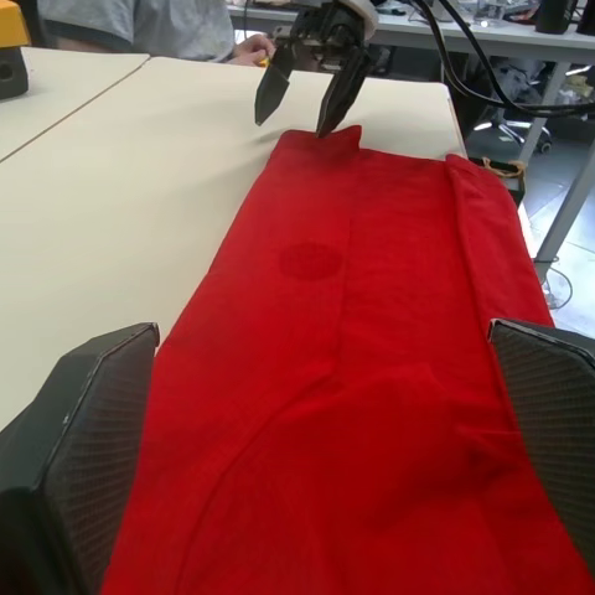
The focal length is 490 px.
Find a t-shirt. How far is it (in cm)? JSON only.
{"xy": [191, 30], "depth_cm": 86.5}
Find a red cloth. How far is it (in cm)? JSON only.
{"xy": [332, 449], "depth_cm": 19.5}
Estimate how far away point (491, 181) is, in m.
0.39
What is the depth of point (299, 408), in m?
0.21
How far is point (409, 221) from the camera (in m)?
0.34
